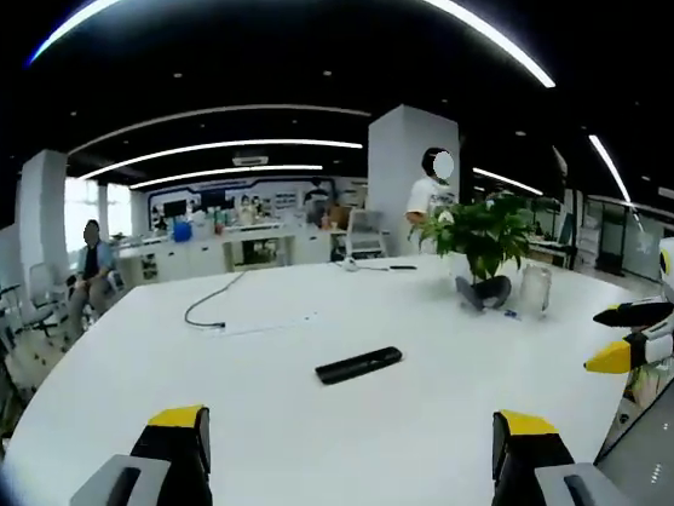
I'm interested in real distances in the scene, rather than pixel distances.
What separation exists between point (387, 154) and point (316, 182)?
210.3cm

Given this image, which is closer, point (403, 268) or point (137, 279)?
point (403, 268)

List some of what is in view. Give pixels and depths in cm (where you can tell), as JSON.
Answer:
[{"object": "potted plant", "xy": [487, 234], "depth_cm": 61.4}, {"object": "clear jar", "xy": [537, 289]}, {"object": "thin cable", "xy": [188, 312]}, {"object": "slim black remote control", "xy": [359, 364], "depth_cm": 38.0}, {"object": "white table", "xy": [353, 482], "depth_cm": 17.7}]

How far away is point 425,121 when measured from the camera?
2.906m

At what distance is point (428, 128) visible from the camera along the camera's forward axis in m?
2.935

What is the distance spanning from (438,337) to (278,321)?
0.360 m

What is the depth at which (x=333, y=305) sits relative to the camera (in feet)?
2.196

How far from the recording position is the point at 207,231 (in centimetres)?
299.4

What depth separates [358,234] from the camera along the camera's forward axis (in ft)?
9.415

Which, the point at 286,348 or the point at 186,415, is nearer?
the point at 186,415

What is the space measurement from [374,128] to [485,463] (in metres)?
3.980

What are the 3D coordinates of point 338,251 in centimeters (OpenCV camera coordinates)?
(1.4, -2.0, 291.8)

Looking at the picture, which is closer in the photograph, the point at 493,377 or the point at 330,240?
the point at 493,377

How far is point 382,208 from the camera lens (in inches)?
137.37

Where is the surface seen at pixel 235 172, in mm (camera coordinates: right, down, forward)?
(-2100, -1702, 4839)

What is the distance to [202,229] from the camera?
9.791 feet

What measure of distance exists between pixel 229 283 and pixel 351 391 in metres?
0.712

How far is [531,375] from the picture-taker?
0.989 feet
